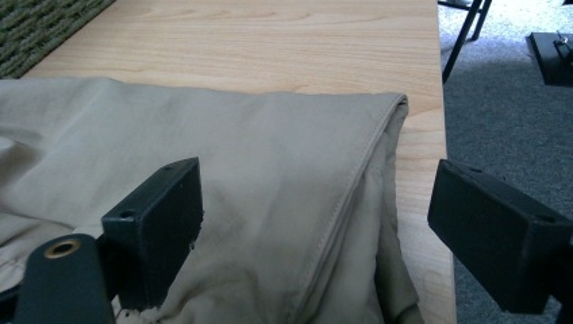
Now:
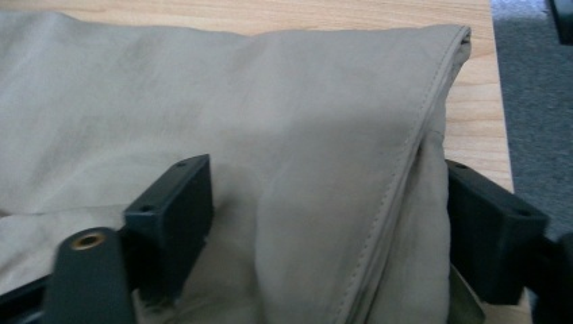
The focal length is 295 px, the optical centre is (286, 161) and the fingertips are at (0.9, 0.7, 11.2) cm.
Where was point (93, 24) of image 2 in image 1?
[135, 86]
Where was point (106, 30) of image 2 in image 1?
[145, 90]
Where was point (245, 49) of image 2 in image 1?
[250, 105]
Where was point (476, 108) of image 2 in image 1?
[426, 149]
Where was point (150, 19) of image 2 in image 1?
[177, 78]
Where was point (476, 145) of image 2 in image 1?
[424, 177]
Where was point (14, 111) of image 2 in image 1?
[79, 151]
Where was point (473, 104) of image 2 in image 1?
[424, 146]
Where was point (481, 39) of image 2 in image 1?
[432, 97]
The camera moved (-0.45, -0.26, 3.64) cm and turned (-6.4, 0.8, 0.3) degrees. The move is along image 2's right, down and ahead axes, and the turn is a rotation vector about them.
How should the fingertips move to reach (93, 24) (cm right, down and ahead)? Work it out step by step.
Match in image 1: (135, 86)
Lens distortion: small
Corrected for the turn = (135, 86) rotated by (6.4, -0.8, -0.3) degrees = (124, 50)
Parallax in x = 124 - 93 = 31 px
Pixels from centre = 124 - 286 = -162 px
Depth = (focal length * move right - pixels from centre * move ahead) / parallax = (295 * (-0.45) - (-162) * 3.64) / 31 = (-132.75 - (-589.68)) / 31 = 456.93 / 31 = 14.7 cm
Right of the camera = (x - centre x) * depth / focal length = (93 - 286) * 14.7 / 295 = -9.6 cm
Down from the camera = (y - centre y) * depth / focal length = (24 - 161) * 14.7 / 295 = -6.8 cm
From the fingertips = (right, down, depth) - fingertips = (-9.6, -6.8, 14.7) - (0.9, 0.7, 11.2) = (-10.5, -7.5, 3.5) cm
If I closed now, would that point be between the fingertips? no
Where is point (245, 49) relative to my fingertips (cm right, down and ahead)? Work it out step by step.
Match in image 1: (250, 105)
Lens distortion: small
Corrected for the turn = (250, 105) rotated by (6.4, -0.8, -0.3) degrees = (244, 70)
Parallax in y = 70 - 49 = 21 px
Pixels from centre = 70 - 161 = -91 px
Depth = (focal length * move down - pixels from centre * move ahead) / parallax = (295 * (-0.26) - (-91) * 3.64) / 21 = (-76.7 - (-331.24)) / 21 = 254.54 / 21 = 12.1 cm
Right of the camera = (x - centre x) * depth / focal length = (245 - 286) * 12.1 / 295 = -1.7 cm
Down from the camera = (y - centre y) * depth / focal length = (49 - 161) * 12.1 / 295 = -4.6 cm
From the fingertips = (right, down, depth) - fingertips = (-1.7, -4.6, 12.1) - (0.9, 0.7, 11.2) = (-2.6, -5.3, 0.9) cm
If I closed now, would that point be between the fingertips? no
